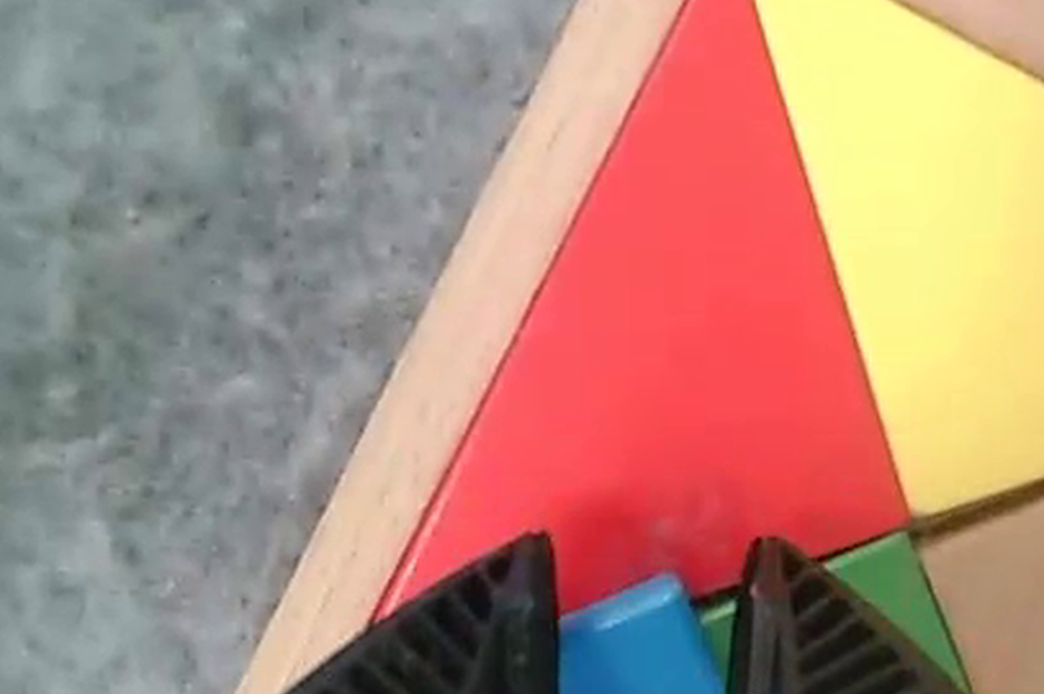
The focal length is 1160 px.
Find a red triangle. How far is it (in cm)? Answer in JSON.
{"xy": [677, 407], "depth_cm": 13.2}
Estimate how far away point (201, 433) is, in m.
0.141
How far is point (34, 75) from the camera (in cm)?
13.7
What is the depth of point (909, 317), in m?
0.132
